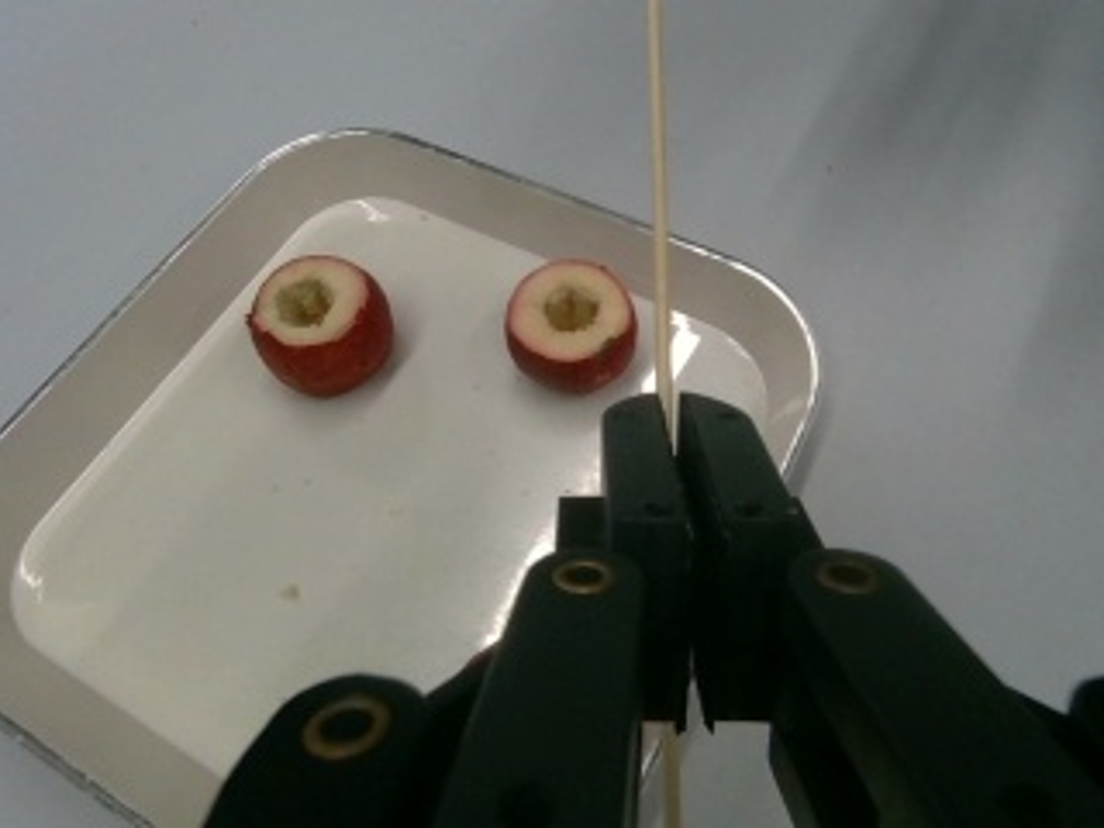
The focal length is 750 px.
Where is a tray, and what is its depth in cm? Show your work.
Location: (205, 543)
Endpoints: (40, 750), (569, 197)
Apparent size = √((569 - 40)² + (750 - 197)²) = 765 px
Real size ≈ 15.2 cm
Distance from the camera = focal length · real size / apparent size = 750 · 15.2 / 765 = 14.9 cm
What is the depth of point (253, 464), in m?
0.170
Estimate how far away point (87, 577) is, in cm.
16.0
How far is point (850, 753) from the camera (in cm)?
5.7
